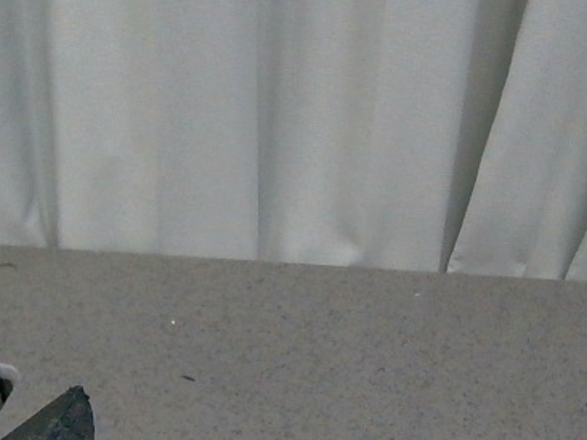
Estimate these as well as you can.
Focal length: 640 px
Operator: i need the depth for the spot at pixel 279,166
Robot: About 614 mm from the camera.
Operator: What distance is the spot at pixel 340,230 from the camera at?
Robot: I'd estimate 641 mm.
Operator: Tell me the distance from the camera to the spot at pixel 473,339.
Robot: Estimated at 564 mm.
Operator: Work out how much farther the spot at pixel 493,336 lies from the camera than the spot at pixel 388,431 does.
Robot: It's 112 mm farther away.
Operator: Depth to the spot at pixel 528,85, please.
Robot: 551 mm.
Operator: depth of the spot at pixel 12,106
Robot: Its depth is about 600 mm.
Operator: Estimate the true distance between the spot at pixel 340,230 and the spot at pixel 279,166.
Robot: I'd say 89 mm.
